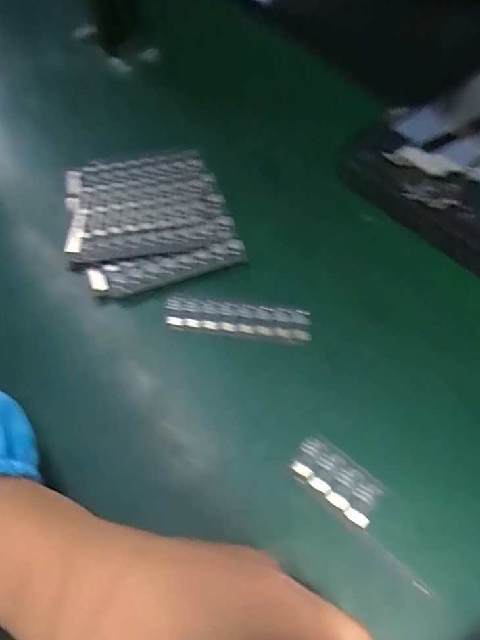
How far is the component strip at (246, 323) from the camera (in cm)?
32.5
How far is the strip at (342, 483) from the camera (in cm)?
26.6
